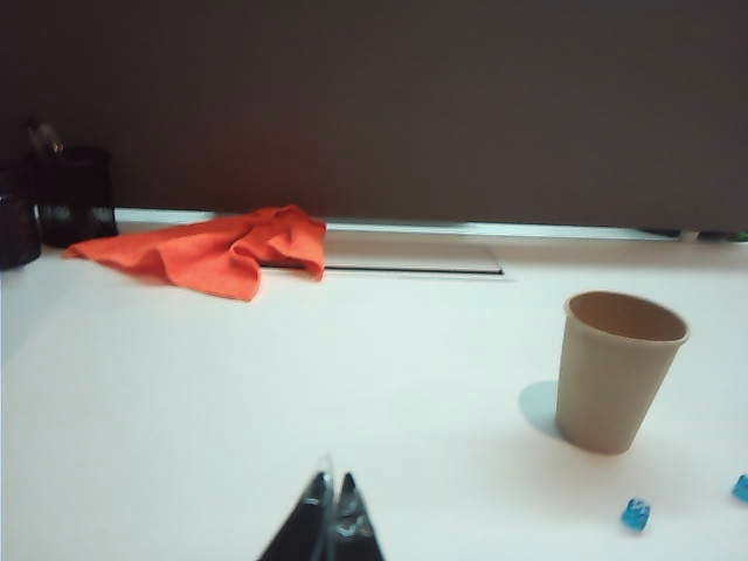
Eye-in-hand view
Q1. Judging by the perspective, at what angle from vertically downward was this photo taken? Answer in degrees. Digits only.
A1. 65

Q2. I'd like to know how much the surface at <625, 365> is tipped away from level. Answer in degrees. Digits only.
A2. 83

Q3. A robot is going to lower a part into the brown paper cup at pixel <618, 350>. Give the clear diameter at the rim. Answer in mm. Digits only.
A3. 69

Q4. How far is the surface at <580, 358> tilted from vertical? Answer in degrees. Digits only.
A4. 9

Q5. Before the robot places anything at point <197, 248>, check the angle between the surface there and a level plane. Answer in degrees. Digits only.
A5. 50

